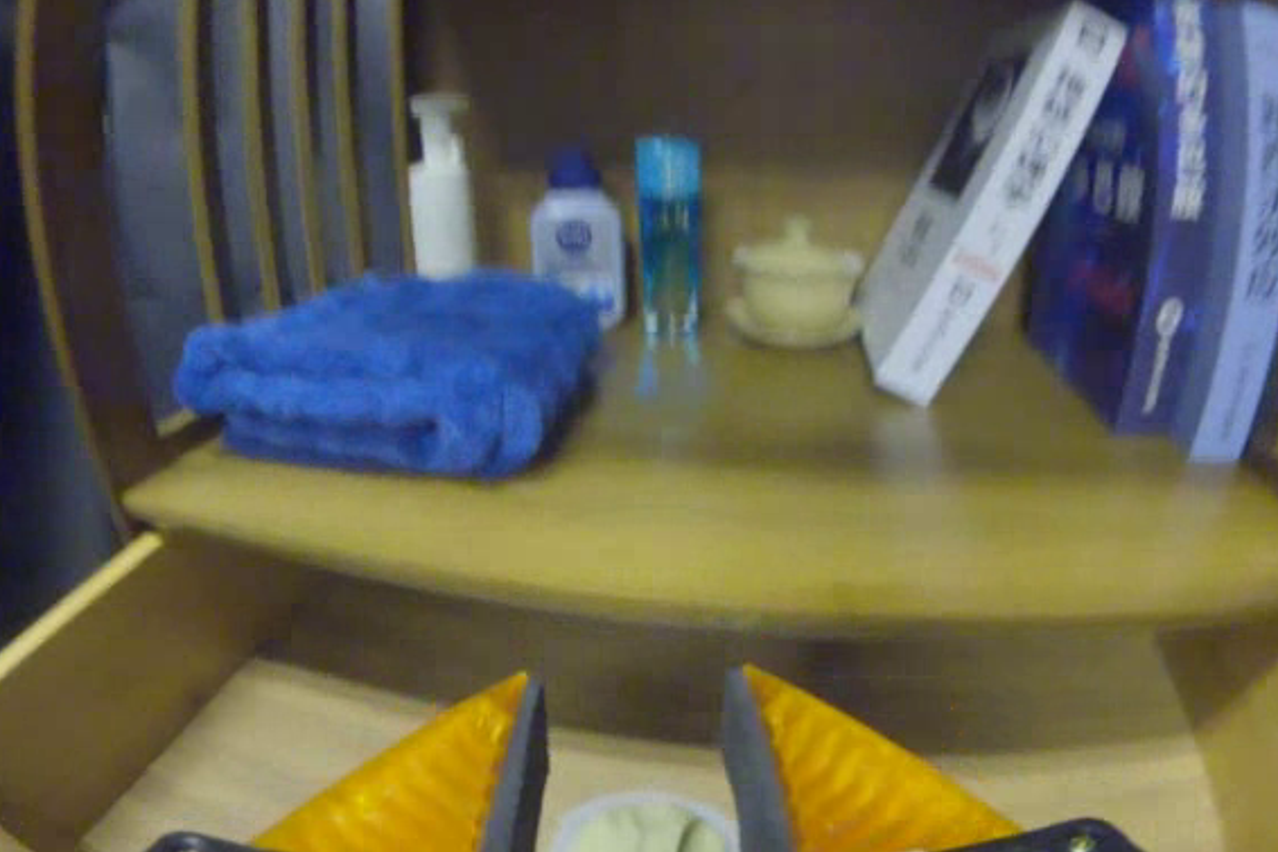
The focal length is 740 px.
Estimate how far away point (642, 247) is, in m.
0.449
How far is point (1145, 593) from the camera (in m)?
0.202
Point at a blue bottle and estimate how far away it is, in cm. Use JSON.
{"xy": [667, 211], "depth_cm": 42.7}
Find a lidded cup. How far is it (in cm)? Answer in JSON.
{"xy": [798, 283], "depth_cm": 40.8}
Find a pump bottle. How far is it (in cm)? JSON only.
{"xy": [441, 188], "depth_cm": 45.8}
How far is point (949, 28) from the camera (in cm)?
42.2
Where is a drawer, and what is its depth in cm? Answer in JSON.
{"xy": [123, 697], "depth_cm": 24.9}
